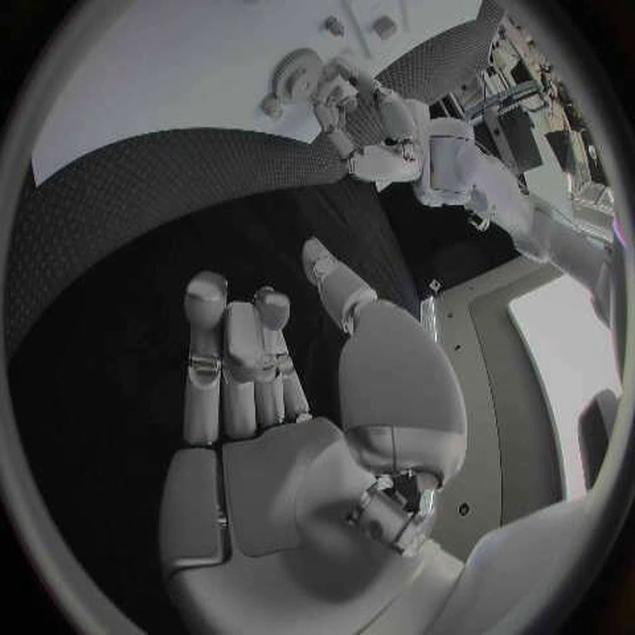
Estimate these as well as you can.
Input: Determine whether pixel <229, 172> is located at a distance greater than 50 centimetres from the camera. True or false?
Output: False
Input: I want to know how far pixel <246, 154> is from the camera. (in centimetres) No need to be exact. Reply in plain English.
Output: Pixel <246, 154> sits 21 centimetres from the camera.
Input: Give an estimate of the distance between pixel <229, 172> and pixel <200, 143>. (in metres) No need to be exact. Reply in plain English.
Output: Pixel <229, 172> and pixel <200, 143> are 0.08 metres apart.
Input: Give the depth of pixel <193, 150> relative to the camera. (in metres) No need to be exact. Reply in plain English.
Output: From where the picture was taken, pixel <193, 150> is about 0.14 metres away.
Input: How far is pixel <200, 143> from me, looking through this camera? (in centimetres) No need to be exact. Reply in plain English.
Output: In camera coordinates, pixel <200, 143> has a depth of 14 centimetres.
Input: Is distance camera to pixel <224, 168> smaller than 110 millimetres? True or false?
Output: False
